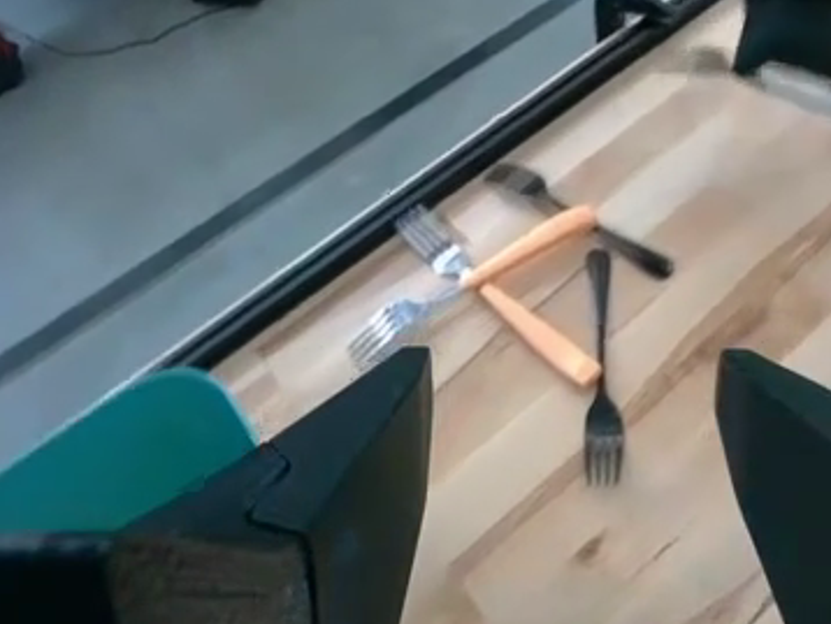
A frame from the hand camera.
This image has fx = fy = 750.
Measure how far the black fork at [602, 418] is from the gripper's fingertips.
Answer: approx. 36.7 centimetres
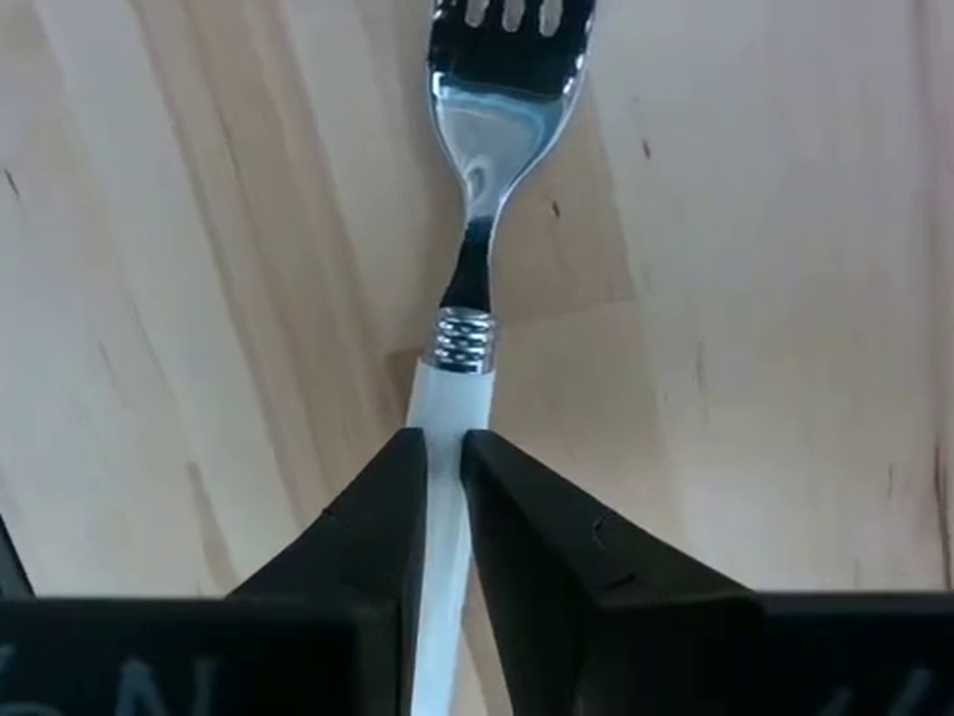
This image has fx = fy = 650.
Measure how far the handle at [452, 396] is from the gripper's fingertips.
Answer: approx. 1.5 centimetres
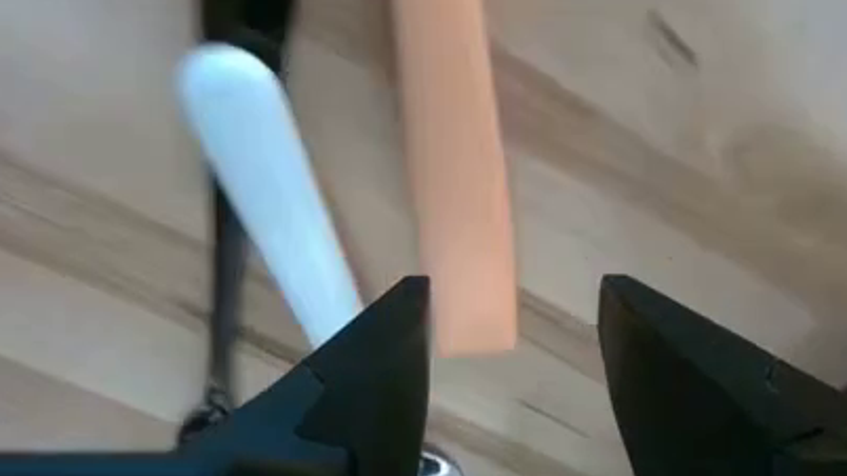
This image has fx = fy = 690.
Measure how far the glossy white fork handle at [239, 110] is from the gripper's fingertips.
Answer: approx. 6.5 centimetres
